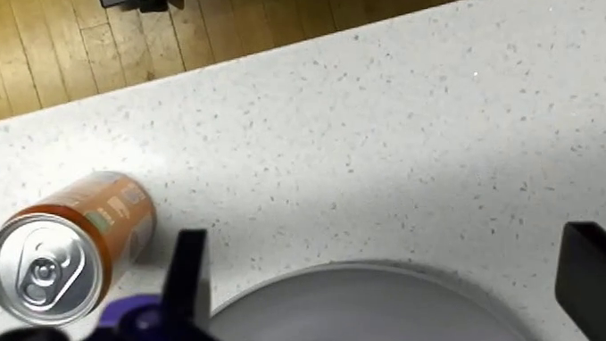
In three-dimensional space, how far apart are the gray plate at (389,328) and point (586,52)? A rough figure will do.
Answer: 192 millimeters.
What is the distance between the camera and point (591,278)? A rough figure will do.
Answer: 148 millimeters.
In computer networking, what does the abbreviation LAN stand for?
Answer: Local area network
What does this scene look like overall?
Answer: A pale speckled countertop fills most of the view, with an orange drink can on the left and a round gray object at the bottom. Dark gripper fingers show near the lower left and right edges. A wooden floor is visible at the top left.
Who's closer to the camera, the gray plate at (389,328) or the orange can at (73,249)?
Answer: The orange can.
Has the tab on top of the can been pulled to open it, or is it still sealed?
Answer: The can looks still sealed.
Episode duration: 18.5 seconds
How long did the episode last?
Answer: 18.5 seconds
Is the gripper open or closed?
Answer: The gripper is open.
